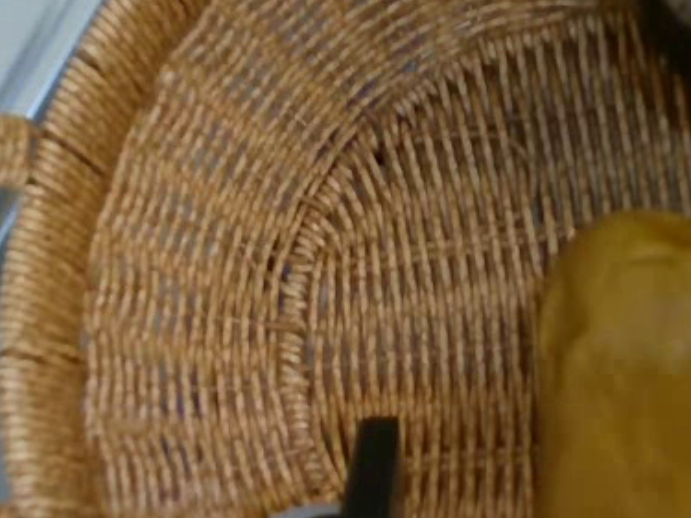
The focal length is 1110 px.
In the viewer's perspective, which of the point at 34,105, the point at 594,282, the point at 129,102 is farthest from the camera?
the point at 34,105

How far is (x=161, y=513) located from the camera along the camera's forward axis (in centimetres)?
28.0

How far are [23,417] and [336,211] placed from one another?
103mm

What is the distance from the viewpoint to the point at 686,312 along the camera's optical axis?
0.240 m

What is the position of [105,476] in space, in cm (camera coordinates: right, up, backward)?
(-5.7, -5.2, -27.3)

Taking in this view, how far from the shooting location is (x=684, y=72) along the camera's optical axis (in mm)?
269

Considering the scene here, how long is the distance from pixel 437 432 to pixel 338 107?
9.6 cm

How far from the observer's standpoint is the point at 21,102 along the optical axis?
375mm

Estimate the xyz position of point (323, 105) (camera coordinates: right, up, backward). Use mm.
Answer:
(-6, 44, -319)

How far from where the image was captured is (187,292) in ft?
0.999

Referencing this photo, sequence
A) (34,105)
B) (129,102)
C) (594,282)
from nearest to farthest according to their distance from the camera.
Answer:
1. (594,282)
2. (129,102)
3. (34,105)

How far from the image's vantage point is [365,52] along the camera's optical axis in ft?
1.041

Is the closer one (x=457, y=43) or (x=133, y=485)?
(x=133, y=485)

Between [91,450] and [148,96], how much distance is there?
0.090m

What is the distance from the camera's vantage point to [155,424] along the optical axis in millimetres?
291

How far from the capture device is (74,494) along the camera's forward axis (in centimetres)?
26.1

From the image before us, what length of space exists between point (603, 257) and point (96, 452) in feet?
0.424

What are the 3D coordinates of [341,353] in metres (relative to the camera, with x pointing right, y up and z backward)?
(-0.001, -0.026, -0.308)

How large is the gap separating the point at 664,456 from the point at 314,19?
153 millimetres

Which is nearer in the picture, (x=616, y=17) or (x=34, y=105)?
(x=616, y=17)

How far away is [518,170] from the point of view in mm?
308

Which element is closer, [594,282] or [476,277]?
[594,282]
